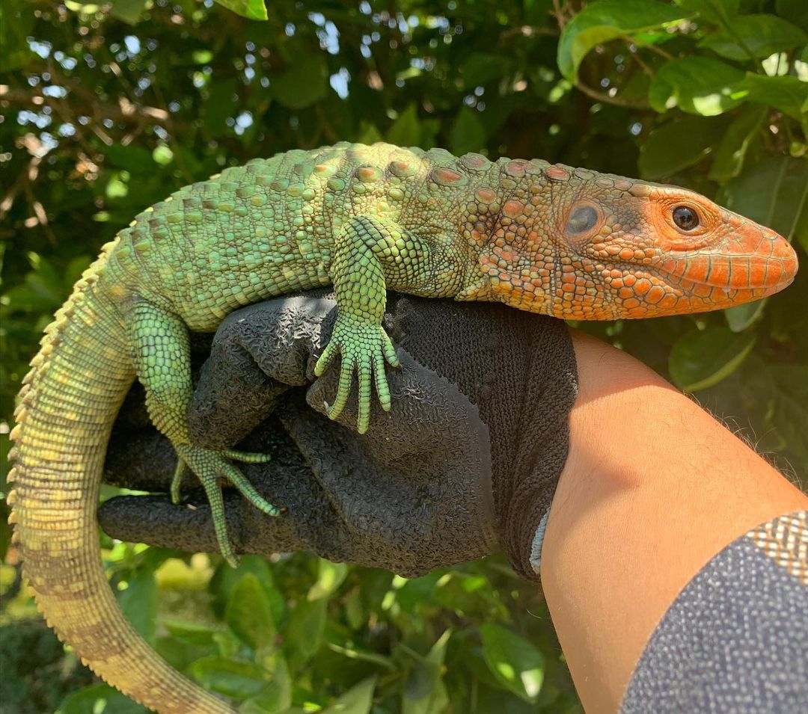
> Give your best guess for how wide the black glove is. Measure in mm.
105 mm
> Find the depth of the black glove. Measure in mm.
424 mm
